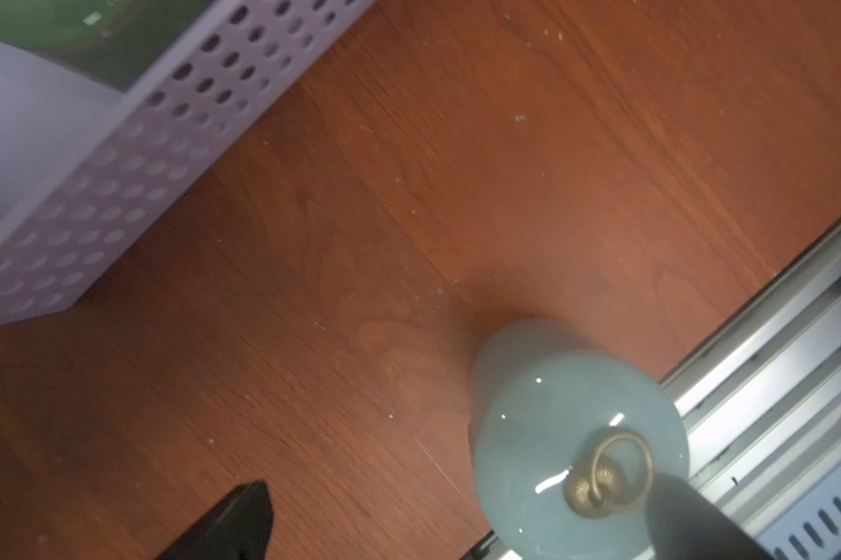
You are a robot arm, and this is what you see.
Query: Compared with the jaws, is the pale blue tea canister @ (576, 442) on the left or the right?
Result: Right.
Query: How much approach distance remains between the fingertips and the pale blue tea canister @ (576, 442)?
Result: 3.7 cm.
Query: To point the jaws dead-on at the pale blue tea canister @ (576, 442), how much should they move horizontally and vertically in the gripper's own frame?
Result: 3.9 cm to the right and 2.8 cm down.
